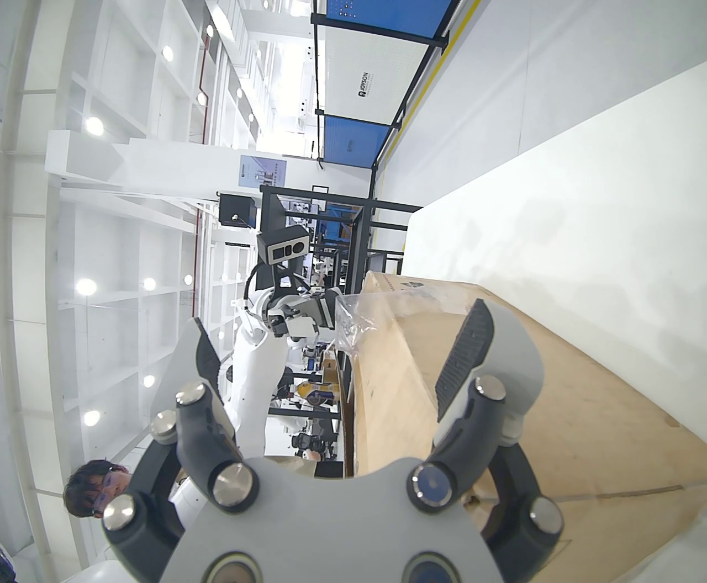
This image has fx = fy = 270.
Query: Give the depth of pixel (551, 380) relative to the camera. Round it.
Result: 0.2 m
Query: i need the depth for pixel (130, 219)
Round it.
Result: 3.9 m
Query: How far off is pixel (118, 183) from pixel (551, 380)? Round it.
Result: 4.2 m
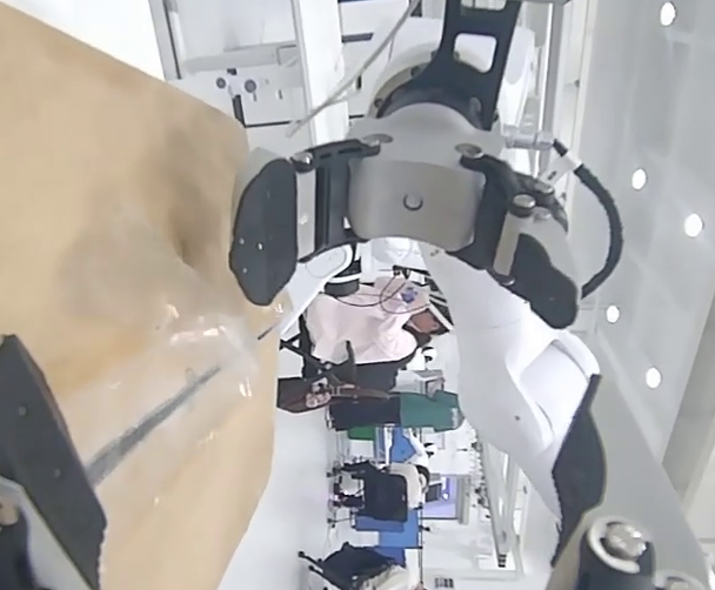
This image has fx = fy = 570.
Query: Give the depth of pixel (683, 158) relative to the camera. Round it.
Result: 7.0 m
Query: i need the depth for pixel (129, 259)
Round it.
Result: 0.2 m
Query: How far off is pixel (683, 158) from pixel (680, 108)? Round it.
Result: 0.6 m
